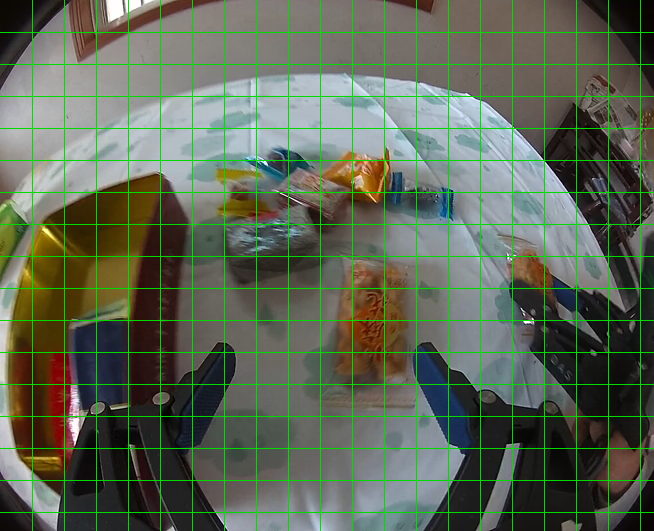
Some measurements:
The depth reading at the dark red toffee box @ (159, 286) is 12.9cm.
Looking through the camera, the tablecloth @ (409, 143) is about 25.9cm away.
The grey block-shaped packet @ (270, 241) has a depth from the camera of 15.0cm.
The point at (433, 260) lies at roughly 18.4cm from the camera.
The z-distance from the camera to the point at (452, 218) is 19.8cm.
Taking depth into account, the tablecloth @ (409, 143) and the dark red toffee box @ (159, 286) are 29.0cm apart.
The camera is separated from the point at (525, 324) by 16.4cm.
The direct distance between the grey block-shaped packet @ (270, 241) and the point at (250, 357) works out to 7.2cm.
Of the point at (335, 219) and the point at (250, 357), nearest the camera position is the point at (250, 357).
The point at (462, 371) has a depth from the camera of 14.6cm.
